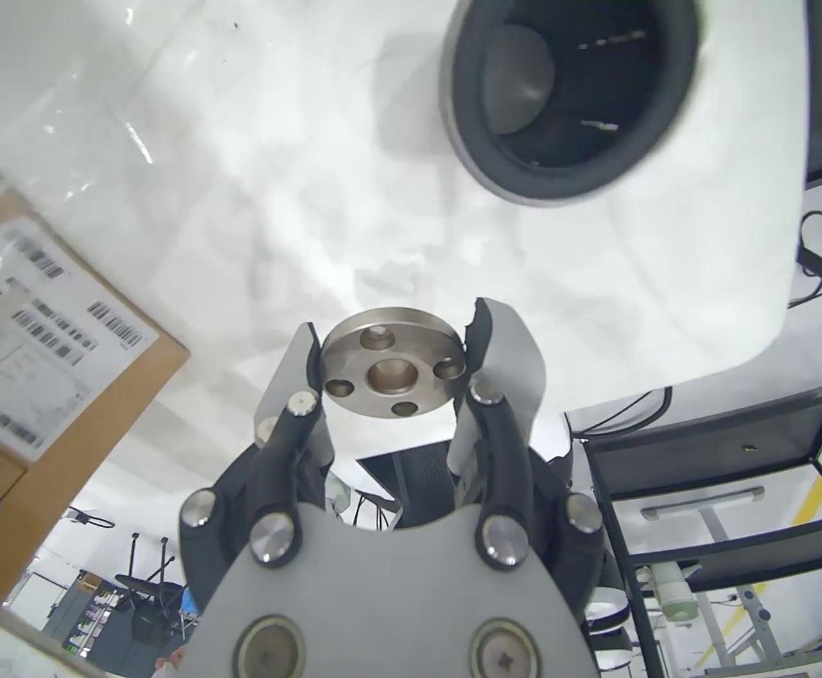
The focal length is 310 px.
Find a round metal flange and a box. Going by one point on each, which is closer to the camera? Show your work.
Round metal flange: pixel (389, 363), depth: about 11.9 cm
Box: pixel (84, 361), depth: about 16.6 cm
Depths: 11.9 < 16.6
Answer: round metal flange
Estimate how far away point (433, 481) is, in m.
0.670
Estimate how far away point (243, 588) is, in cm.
5.1
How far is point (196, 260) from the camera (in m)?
0.175
